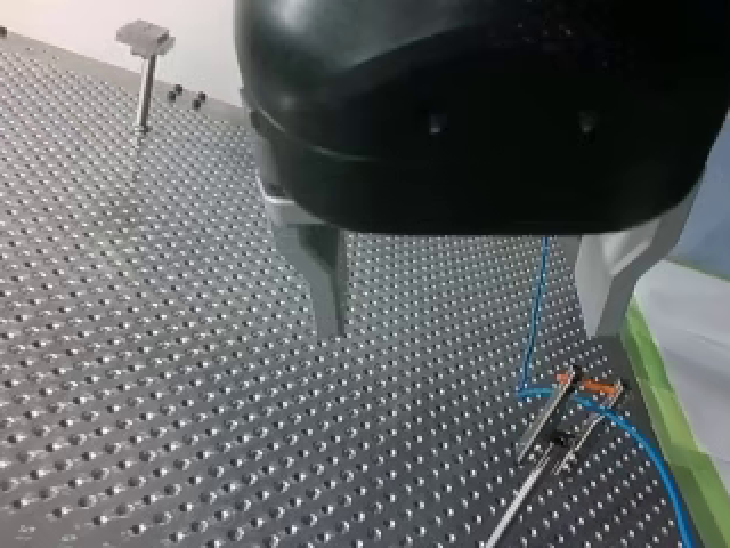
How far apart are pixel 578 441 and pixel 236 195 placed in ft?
1.557

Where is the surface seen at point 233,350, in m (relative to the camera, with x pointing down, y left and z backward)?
(0.056, 0.096, -0.516)

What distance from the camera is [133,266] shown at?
56.4cm

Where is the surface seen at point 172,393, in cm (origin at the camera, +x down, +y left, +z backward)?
(7.8, 12.6, -46.1)

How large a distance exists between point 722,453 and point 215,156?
589mm

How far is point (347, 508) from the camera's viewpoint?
16.72 inches

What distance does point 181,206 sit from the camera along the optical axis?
663 mm

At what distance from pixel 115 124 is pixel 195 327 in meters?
0.340

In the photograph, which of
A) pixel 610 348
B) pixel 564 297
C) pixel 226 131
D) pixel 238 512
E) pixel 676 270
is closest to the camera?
pixel 238 512

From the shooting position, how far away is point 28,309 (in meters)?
0.489

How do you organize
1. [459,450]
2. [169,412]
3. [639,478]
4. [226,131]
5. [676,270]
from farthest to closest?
[676,270] > [226,131] > [639,478] > [459,450] > [169,412]

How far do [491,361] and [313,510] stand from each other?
0.810 ft

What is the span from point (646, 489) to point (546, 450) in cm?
23.8

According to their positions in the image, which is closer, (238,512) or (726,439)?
(238,512)

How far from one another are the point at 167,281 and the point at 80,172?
0.175 m

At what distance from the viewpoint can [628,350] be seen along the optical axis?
70.0cm

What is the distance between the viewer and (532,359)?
632 millimetres

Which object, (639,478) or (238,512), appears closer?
(238,512)

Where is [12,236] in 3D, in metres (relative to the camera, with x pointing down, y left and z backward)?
(-0.028, 0.267, -0.549)

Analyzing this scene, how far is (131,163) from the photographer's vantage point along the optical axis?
27.71 inches

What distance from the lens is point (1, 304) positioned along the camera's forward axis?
484 millimetres

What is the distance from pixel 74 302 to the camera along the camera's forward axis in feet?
1.668
